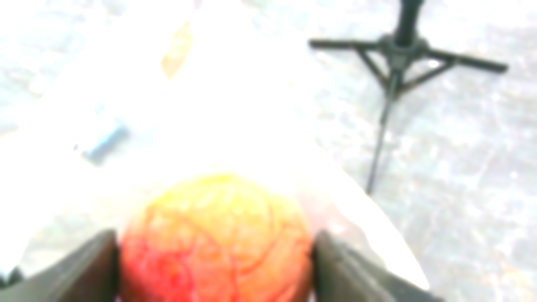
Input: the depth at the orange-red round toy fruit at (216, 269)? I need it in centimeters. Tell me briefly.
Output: Depth: 12.4 cm.
